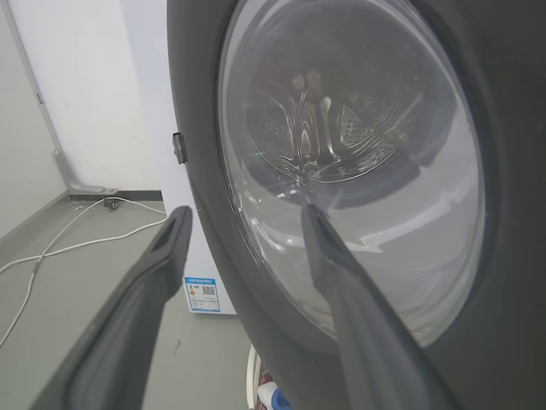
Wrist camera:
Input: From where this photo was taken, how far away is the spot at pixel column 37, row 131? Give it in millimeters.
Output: Looks like 975 millimeters.
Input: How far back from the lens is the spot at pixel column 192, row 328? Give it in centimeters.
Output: The spot at pixel column 192, row 328 sits about 66.6 centimeters away.
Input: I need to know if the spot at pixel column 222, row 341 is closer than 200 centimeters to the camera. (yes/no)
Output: yes
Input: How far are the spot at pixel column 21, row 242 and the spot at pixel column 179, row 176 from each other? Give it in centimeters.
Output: Around 93.8 centimeters, point to point.
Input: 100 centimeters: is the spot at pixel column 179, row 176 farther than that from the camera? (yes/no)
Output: no
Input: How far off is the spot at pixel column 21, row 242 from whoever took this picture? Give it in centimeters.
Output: Approximately 95.4 centimeters.
